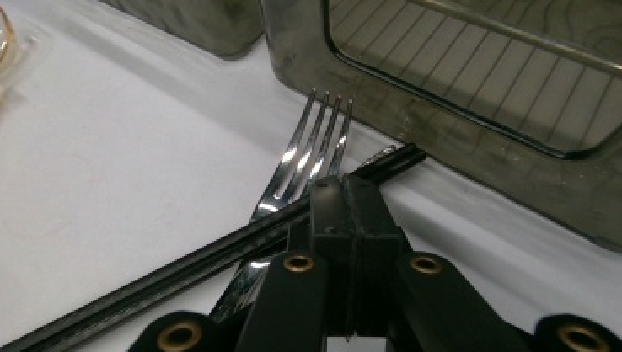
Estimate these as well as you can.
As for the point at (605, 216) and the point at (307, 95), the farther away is the point at (307, 95).
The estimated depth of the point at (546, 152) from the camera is 10.2 cm.
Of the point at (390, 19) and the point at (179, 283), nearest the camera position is the point at (179, 283).
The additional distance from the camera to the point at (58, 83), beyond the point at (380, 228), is 10.7 cm.
